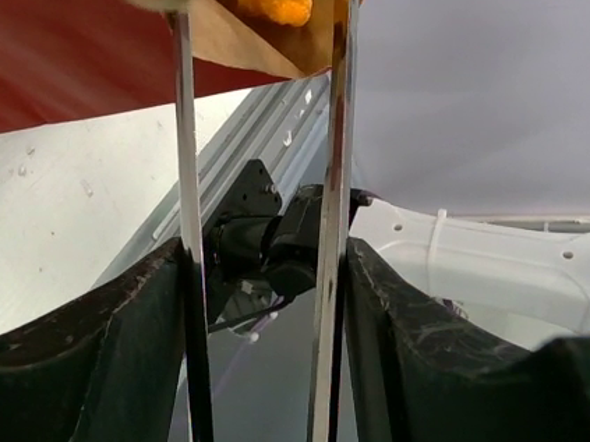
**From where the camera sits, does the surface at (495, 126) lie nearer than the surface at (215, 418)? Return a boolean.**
false

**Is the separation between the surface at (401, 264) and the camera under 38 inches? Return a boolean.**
true

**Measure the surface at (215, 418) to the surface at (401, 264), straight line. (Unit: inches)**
9.8 inches

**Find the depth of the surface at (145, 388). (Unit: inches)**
4.2 inches

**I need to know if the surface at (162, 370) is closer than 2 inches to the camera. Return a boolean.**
false

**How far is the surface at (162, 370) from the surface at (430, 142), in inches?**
25.9 inches

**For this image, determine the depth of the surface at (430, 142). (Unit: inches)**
28.6 inches

